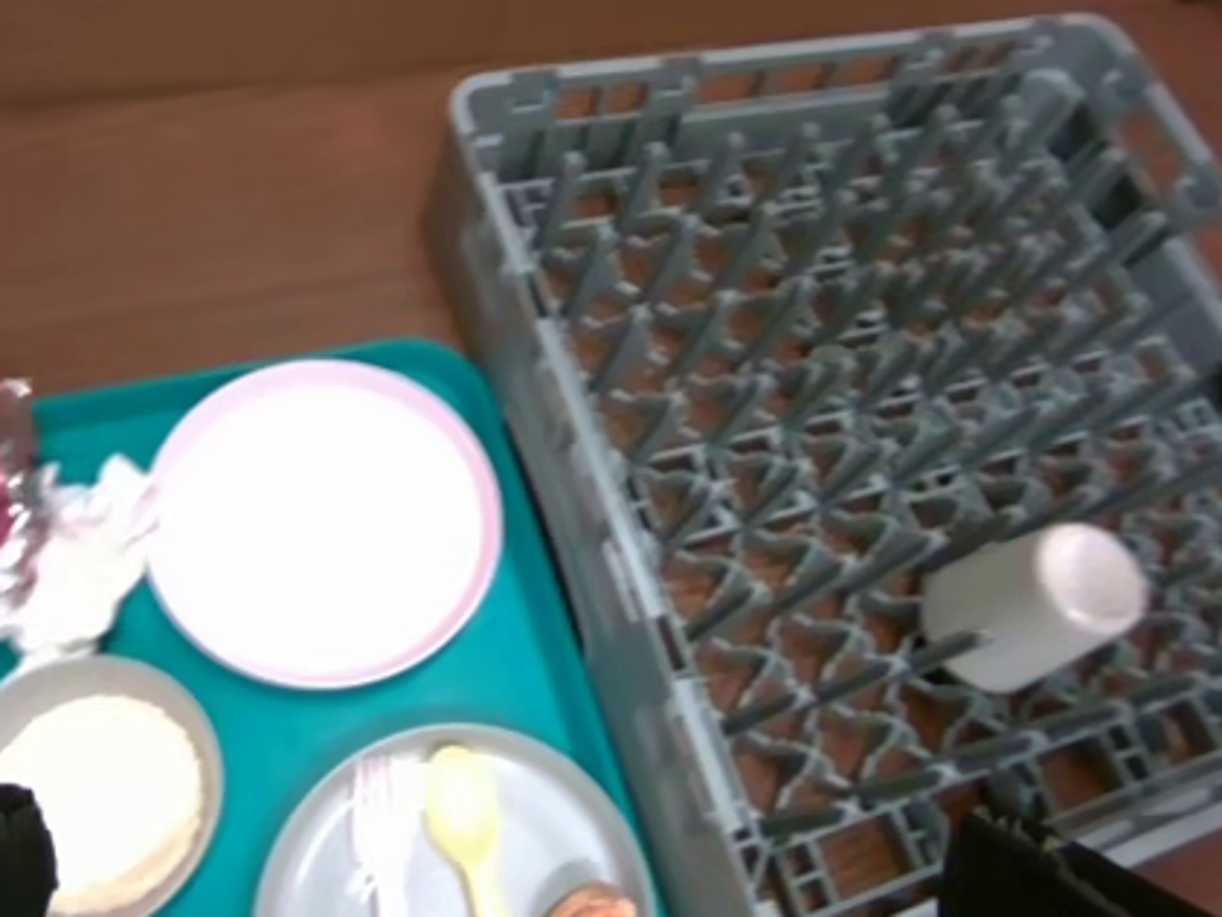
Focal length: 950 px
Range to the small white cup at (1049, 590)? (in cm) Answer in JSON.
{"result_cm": 44.2}
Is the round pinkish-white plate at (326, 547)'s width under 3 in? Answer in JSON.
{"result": false}
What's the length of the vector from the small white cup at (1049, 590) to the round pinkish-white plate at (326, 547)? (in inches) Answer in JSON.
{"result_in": 14.1}
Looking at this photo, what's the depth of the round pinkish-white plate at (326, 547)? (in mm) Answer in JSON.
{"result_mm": 508}
